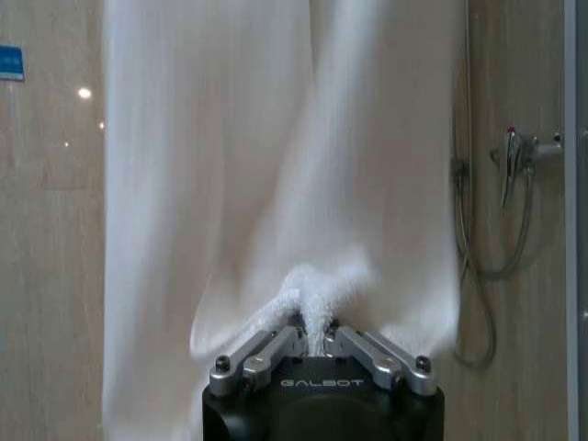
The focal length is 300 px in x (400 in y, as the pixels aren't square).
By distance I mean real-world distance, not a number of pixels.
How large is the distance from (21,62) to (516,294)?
1.296 m

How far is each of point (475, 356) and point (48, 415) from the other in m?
1.139

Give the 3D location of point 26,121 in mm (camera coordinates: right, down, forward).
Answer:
(-676, -192, 753)

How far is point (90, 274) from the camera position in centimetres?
80.5

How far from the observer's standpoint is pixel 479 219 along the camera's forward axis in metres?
0.808

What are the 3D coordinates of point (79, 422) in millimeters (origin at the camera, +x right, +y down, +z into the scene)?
(-579, 396, 798)

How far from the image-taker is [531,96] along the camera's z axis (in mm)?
690

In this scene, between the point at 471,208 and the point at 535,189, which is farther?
the point at 471,208

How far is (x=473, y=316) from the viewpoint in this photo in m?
0.829

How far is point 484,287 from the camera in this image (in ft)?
2.628

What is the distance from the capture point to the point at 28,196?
0.754 metres

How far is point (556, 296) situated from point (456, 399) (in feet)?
1.185

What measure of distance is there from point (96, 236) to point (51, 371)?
0.918ft

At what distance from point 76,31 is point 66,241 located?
41.4 cm

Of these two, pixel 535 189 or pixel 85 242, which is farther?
pixel 85 242

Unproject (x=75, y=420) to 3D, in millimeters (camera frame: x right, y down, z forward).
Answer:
(-586, 391, 795)

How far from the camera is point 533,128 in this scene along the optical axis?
683 mm

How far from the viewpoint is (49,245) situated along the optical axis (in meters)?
0.771

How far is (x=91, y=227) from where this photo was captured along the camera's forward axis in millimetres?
806

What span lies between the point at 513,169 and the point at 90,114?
1.080 metres
